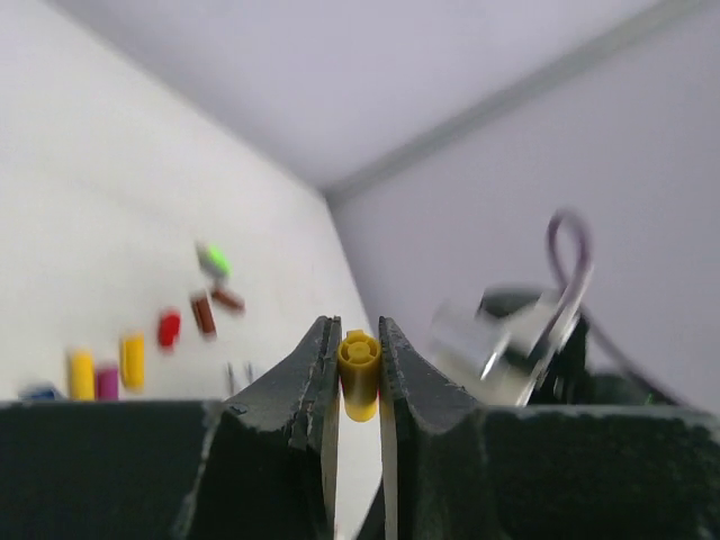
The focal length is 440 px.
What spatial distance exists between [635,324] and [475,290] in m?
0.252

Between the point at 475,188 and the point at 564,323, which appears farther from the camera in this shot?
the point at 475,188

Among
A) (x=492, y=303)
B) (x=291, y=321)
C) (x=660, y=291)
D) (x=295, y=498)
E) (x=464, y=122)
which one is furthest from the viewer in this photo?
(x=464, y=122)

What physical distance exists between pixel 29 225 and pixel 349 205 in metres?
0.668

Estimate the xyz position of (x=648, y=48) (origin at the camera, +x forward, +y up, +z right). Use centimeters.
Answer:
(74.2, 38.4, 49.0)

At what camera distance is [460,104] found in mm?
809

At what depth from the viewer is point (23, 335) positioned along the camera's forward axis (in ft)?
0.869

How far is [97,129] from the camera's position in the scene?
0.402m

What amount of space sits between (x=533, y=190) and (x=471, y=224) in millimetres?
122

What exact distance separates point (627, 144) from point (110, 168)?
0.759 m

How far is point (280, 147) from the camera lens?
0.751 m

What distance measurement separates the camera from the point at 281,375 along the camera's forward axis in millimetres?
93

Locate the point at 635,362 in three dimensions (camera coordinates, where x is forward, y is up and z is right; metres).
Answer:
(0.670, -0.136, 0.421)

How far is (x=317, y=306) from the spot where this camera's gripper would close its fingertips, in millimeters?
511

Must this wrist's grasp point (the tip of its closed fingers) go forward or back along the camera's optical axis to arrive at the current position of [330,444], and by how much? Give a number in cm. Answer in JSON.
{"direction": "back", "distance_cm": 5.5}

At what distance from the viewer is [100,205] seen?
36.6 centimetres

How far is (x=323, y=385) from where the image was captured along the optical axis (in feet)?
0.291

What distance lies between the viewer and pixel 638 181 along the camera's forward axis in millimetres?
713

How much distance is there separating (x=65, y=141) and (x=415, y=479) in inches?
16.56

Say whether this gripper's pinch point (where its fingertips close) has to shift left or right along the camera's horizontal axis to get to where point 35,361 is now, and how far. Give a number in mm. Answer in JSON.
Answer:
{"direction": "left", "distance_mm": 197}

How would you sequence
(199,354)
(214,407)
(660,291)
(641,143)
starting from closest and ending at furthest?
(214,407)
(199,354)
(660,291)
(641,143)

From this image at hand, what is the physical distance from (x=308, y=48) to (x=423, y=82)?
0.717ft

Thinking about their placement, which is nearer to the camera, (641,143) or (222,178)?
(222,178)

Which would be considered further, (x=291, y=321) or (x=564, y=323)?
(x=291, y=321)

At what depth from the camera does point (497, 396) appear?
0.233 m

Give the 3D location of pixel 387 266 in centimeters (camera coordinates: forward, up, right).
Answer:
(86.8, 1.7, 5.3)

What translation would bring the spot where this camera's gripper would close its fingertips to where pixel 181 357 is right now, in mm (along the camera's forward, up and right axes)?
(222, -52, -151)
